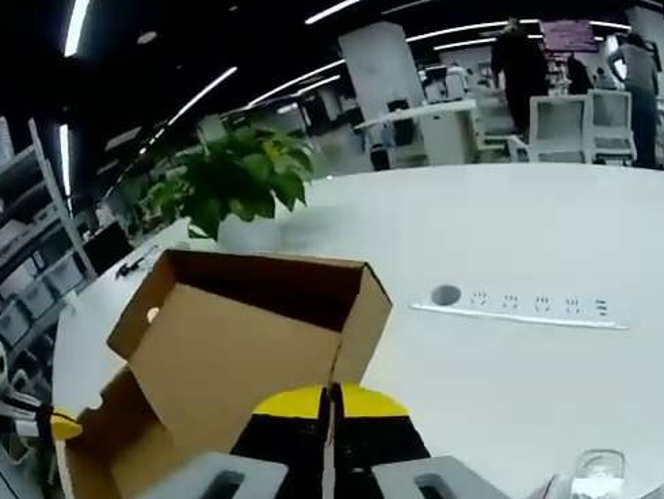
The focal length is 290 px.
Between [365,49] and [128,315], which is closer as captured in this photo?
[128,315]

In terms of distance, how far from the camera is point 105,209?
4500 millimetres

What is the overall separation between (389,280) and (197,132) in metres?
6.18

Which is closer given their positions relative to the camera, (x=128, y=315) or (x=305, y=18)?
(x=128, y=315)

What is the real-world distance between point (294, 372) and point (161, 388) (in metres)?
0.15

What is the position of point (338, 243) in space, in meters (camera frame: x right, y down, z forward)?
(0.013, -0.012, 0.583)

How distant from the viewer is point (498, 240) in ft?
1.35

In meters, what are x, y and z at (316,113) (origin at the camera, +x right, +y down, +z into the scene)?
(-0.306, -2.733, 5.294)

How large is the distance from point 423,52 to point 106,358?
646.3 centimetres

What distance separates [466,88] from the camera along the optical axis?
4.24 m

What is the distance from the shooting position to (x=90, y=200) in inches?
168.66

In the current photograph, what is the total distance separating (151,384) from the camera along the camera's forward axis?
0.22 metres

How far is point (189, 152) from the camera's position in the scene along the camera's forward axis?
475mm

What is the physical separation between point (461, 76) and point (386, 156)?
250.0cm

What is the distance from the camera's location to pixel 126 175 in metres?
4.74

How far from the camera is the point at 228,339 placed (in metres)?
0.21

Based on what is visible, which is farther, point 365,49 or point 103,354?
point 365,49
